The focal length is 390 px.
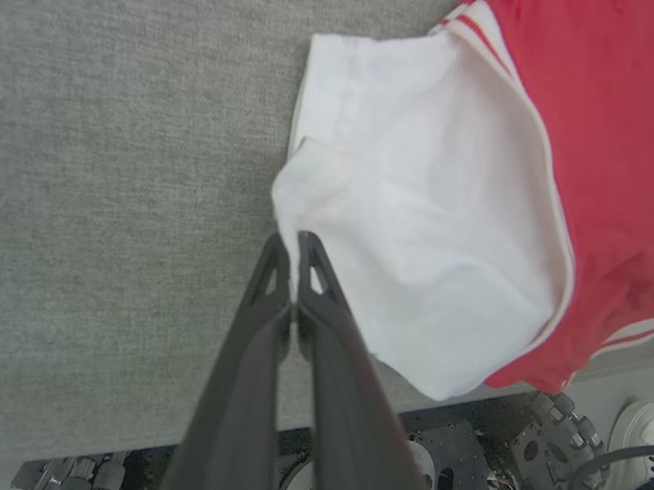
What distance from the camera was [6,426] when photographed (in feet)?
0.36

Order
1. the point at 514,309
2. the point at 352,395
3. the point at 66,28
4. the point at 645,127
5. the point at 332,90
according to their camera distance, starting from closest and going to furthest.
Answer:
the point at 352,395, the point at 66,28, the point at 332,90, the point at 514,309, the point at 645,127

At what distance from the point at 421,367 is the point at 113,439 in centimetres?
10.9

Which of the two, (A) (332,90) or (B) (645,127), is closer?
(A) (332,90)

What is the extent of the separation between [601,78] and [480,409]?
41.9cm

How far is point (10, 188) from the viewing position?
9.1 centimetres

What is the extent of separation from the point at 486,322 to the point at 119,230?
0.12 metres

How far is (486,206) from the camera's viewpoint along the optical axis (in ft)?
0.47

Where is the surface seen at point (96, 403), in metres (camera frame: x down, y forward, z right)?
(0.051, 0.118, -0.073)

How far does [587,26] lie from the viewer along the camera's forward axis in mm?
164

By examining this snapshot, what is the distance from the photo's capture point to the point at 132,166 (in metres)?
0.10

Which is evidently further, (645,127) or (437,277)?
(645,127)

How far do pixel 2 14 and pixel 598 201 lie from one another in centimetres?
22.1

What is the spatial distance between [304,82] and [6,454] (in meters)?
0.15

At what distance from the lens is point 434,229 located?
138 millimetres

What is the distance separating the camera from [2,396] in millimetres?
105

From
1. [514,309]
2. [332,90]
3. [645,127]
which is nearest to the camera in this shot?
[332,90]

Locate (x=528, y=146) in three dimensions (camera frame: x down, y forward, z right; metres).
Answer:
(-0.033, 0.137, 0.067)

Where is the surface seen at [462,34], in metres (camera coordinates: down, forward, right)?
(-0.066, 0.124, 0.042)

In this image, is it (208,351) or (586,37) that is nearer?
(208,351)

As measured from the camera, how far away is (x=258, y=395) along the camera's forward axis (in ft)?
0.21

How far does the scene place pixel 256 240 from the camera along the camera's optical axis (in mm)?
124

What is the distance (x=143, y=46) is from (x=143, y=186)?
0.127 feet
